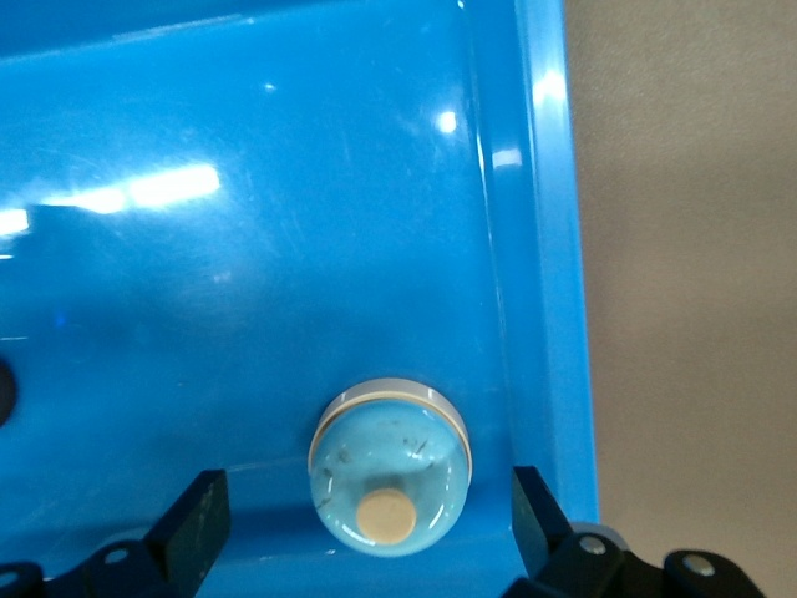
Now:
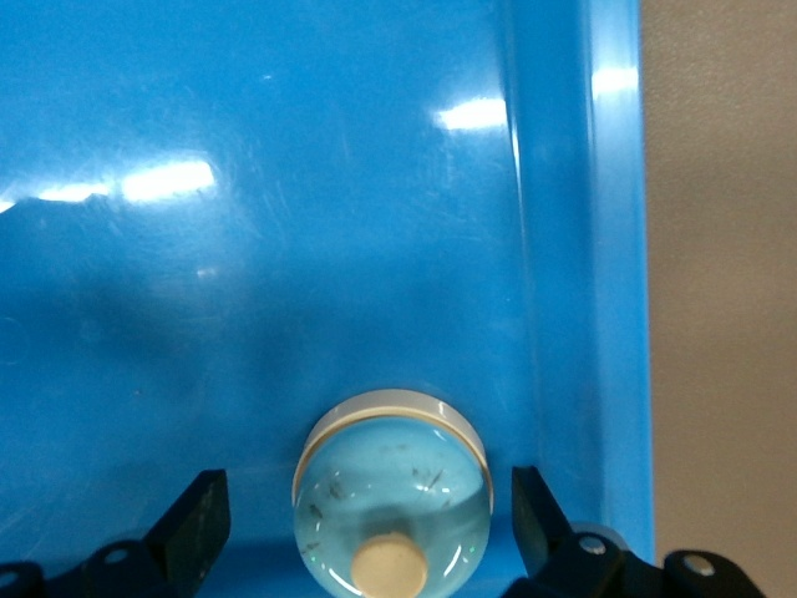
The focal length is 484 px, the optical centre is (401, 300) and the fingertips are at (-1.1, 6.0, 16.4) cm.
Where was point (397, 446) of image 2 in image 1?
[392, 422]
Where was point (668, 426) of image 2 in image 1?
[616, 407]
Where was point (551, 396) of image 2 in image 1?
[517, 383]
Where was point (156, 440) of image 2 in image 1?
[194, 422]
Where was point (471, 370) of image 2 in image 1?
[453, 362]
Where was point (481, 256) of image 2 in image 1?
[457, 260]
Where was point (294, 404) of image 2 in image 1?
[308, 391]
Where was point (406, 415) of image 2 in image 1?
[400, 398]
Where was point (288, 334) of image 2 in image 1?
[302, 334]
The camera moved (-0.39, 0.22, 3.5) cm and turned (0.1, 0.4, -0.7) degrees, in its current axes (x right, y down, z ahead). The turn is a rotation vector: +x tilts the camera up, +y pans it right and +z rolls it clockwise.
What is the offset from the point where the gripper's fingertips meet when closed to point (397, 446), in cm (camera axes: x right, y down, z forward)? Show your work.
In image 1: (392, 422)
Lens distortion: small
Without the rotation = (392, 422) rotated by (-0.1, -0.4, 0.7) degrees = (387, 423)
Shift in y = 423 - 446 = -23 px
Pixels from centre = 423 - 300 = 123 px
Depth = (focal length * move down - pixels from centre * move ahead) / shift = (484 * 0.22 - 123 * 3.5) / (-23) = (106.48 - 430.5) / (-23) = -324.02 / (-23) = 14.1 cm
Right of the camera = (x - centre x) * depth / focal length = (397 - 401) * 14.1 / 484 = -0.1 cm
Down from the camera = (y - centre y) * depth / focal length = (446 - 300) * 14.1 / 484 = 4.3 cm
Offset = (right, down, depth) - fingertips = (-0.1, 4.3, 14.1) - (-1.1, 6.0, 16.4) = (1.0, -1.7, -2.3) cm
Between the fingers? no
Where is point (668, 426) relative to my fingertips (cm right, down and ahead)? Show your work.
In image 1: (616, 407)
Lens distortion: small
Without the rotation = (616, 407) rotated by (-0.1, -0.4, 0.7) degrees = (611, 410)
Shift in x = 611 - 668 = -57 px
Pixels from centre = 611 - 401 = 210 px
Depth = (focal length * move right - pixels from centre * move ahead) / shift = (484 * (-0.39) - 210 * 3.5) / (-57) = (-188.76 - 735) / (-57) = -923.76 / (-57) = 16.2 cm
Right of the camera = (x - centre x) * depth / focal length = (668 - 401) * 16.2 / 484 = 8.9 cm
Down from the camera = (y - centre y) * depth / focal length = (426 - 300) * 16.2 / 484 = 4.2 cm
Offset = (right, down, depth) - fingertips = (8.9, 4.2, 16.2) - (-1.1, 6.0, 16.4) = (10.0, -1.8, -0.2) cm
Between the fingers? no
